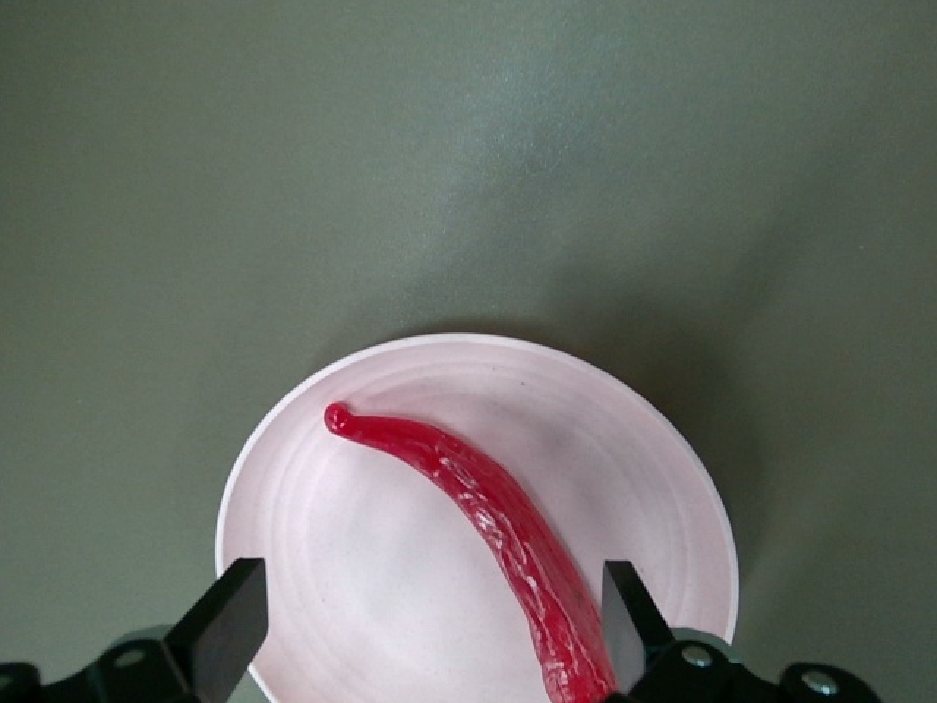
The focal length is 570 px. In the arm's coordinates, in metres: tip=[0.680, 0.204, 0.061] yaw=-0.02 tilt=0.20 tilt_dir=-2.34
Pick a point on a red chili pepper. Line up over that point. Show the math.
Red chili pepper: at (483, 513)
Going straight down, the gripper lands at: (462, 495)
Gap right in the image ≈ 0.008 m
Gap up in the image ≈ -0.006 m
Image right, in the arm's axes = (cos(yaw), sin(yaw)) = (cos(-0.02), sin(-0.02)) = (1.000, -0.020)
Image up, in the arm's axes = (-sin(yaw), cos(yaw)) = (0.020, 1.000)
Move = gap right · image right + gap up · image up = 0.008 · (1.000, -0.020) + (-0.006) · (0.020, 1.000) = (0.008, -0.006) m
Target = tip + move = (0.680, 0.204) + (0.008, -0.006) = (0.688, 0.198) m
Distance to move = √(0.008² + (-0.006)²) = 0.010 m
Already lined up (within 0.02 m)? 0.010 < 0.02, so yes
